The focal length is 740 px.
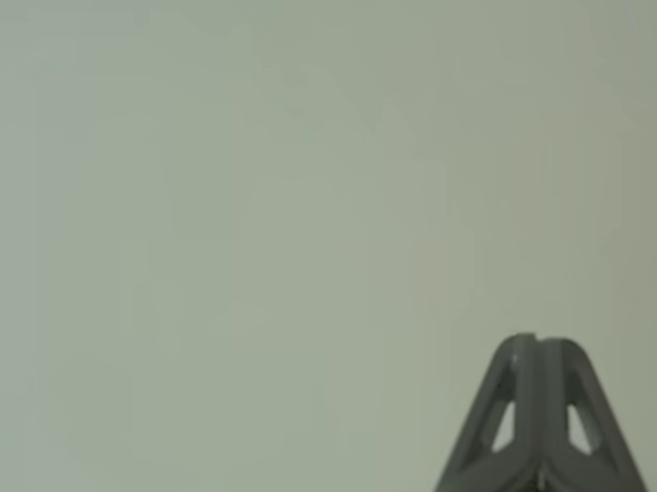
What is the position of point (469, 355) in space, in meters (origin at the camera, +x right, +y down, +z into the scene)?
(0.152, 0.120, 0.791)

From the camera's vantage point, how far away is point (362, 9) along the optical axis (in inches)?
25.69

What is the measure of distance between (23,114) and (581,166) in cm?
50.0

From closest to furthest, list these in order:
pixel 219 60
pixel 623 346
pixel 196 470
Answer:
pixel 219 60 → pixel 623 346 → pixel 196 470

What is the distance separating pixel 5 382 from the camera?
86.4 centimetres

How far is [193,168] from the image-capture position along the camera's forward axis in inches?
28.77

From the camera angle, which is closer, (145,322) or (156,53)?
(156,53)

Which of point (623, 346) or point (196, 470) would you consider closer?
point (623, 346)

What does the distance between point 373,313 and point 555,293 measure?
0.636 ft

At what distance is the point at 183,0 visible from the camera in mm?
670

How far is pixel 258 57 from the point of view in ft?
2.239

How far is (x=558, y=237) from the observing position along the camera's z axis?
2.356 ft

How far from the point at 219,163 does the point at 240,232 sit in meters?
0.070

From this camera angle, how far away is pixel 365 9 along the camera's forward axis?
0.652 m

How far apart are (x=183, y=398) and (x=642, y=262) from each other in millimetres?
516

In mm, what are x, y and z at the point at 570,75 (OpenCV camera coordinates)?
(218, -157, 649)

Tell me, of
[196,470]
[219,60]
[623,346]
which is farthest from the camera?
[196,470]

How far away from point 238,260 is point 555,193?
1.050ft

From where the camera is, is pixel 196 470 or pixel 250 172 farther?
pixel 196 470

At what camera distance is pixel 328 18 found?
0.660 metres

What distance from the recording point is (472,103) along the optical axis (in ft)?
2.210

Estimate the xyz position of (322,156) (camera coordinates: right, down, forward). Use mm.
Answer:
(-3, -83, 714)

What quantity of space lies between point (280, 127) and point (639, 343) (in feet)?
1.443
